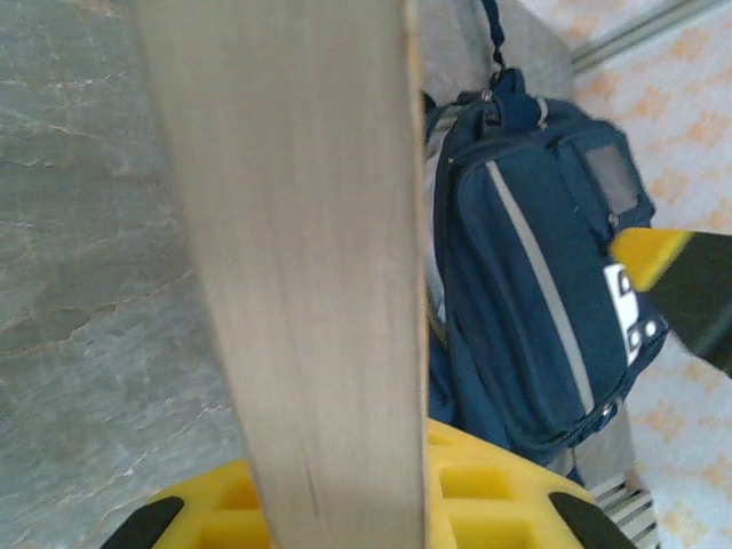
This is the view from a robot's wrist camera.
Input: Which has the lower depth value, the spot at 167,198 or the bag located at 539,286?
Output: the spot at 167,198
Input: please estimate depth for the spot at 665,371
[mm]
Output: 668 millimeters
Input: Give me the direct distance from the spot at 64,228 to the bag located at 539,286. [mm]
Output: 316 millimeters
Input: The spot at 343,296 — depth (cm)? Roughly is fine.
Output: 5 centimeters
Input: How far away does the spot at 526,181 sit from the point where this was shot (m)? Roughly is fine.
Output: 0.39 meters
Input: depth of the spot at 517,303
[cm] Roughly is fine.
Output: 34 centimeters
